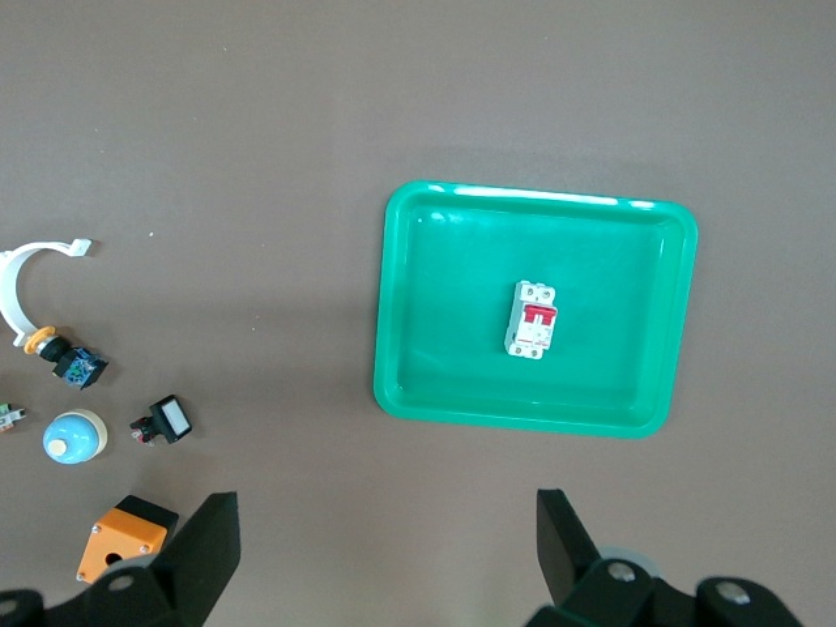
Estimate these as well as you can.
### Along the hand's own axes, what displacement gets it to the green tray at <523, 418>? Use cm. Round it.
Right 13 centimeters; down 10 centimeters; forward 39 centimeters

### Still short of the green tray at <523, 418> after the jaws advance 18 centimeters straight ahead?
Yes

